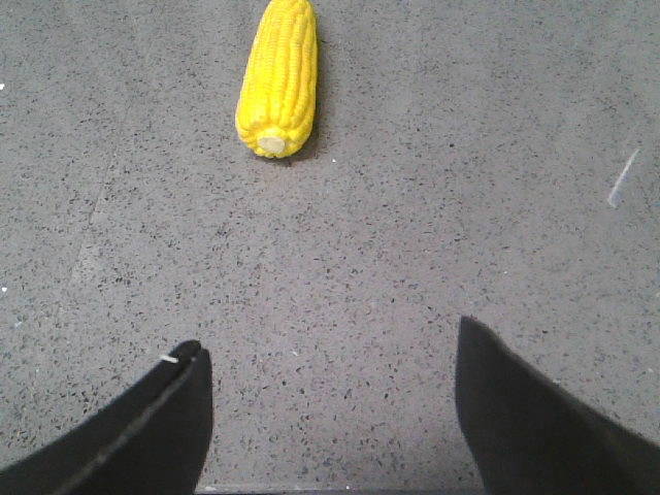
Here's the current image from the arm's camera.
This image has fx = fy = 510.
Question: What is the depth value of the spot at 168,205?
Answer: 33.0cm

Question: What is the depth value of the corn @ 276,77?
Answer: 33.4cm

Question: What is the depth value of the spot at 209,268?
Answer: 30.1cm

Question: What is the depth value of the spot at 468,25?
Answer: 44.7cm

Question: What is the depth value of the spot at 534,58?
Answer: 41.6cm

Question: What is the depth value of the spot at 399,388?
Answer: 25.6cm

